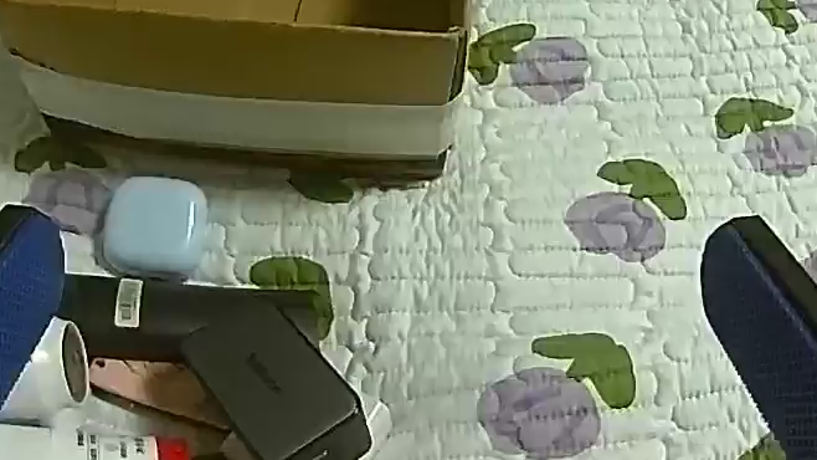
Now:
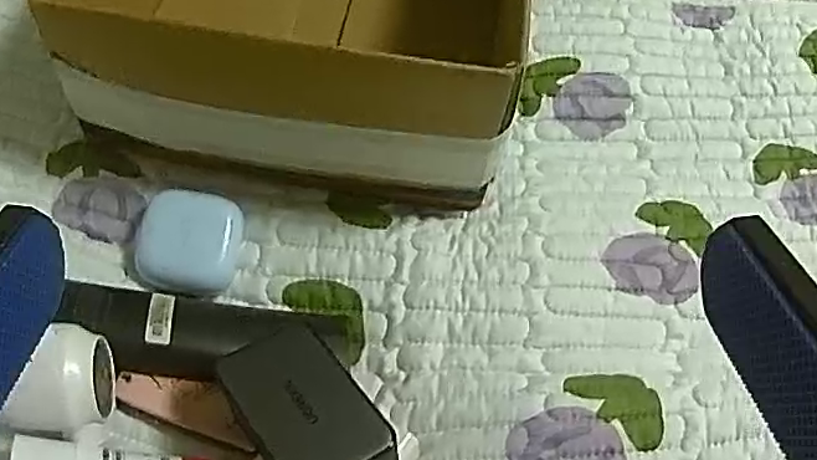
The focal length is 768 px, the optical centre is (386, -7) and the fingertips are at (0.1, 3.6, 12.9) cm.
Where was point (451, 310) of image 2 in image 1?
[416, 279]
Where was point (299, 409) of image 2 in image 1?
[262, 382]
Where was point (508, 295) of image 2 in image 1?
[472, 261]
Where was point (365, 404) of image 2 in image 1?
[333, 376]
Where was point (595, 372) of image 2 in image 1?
[564, 332]
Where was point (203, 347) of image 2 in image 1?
[169, 328]
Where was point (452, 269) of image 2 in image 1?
[415, 238]
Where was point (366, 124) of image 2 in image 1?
[324, 100]
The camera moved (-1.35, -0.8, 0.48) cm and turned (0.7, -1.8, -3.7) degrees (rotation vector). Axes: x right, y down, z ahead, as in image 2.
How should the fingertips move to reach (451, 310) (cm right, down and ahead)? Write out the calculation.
In image 1: (416, 279)
Lens distortion: too large to triangulate
Estimated depth ≈ 31.7 cm
Right of the camera ≈ 2.9 cm
Down from the camera ≈ 13.9 cm
From the fingertips = (right, down, depth) − fingertips = (2.9, 13.9, 31.7) − (0.1, 3.6, 12.9) = (2.8, 10.3, 18.8) cm
Between the fingers? no
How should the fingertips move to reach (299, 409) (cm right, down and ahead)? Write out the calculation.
In image 1: (262, 382)
Lens distortion: too large to triangulate
Estimated depth ≈ 23.3 cm
Right of the camera ≈ -3.0 cm
Down from the camera ≈ 14.1 cm
From the fingertips = (right, down, depth) − fingertips = (-3.0, 14.1, 23.3) − (0.1, 3.6, 12.9) = (-3.1, 10.5, 10.4) cm
Between the fingers? no
